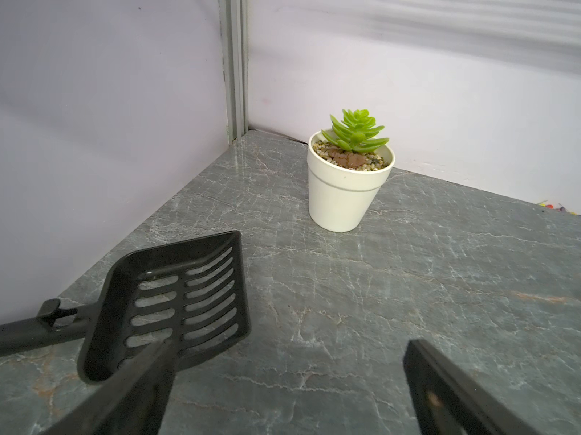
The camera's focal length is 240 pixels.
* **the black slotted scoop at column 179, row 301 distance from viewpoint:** 21.3 centimeters
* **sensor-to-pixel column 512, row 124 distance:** 36.0 centimeters
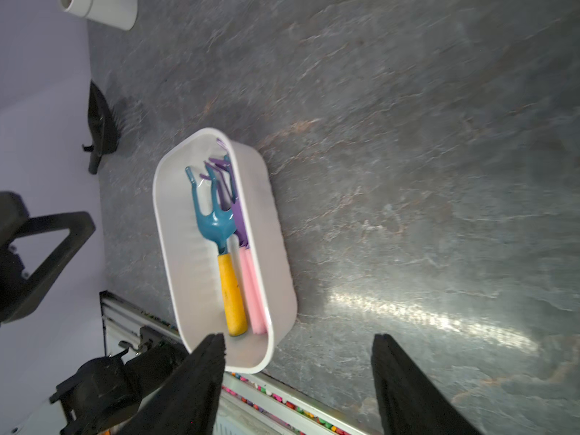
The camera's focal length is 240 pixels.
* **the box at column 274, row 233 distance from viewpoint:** 27.4 centimeters
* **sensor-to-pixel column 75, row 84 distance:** 56.0 centimeters
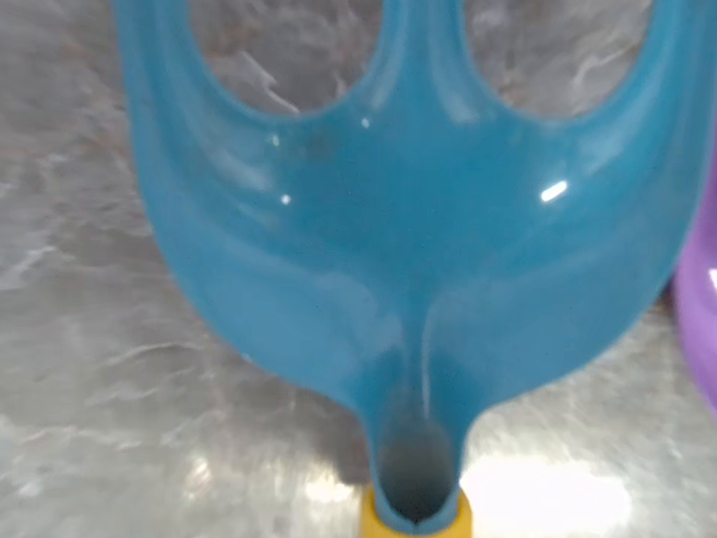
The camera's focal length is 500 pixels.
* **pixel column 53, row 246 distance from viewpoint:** 9.7 centimeters
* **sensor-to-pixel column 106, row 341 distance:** 10.1 centimeters
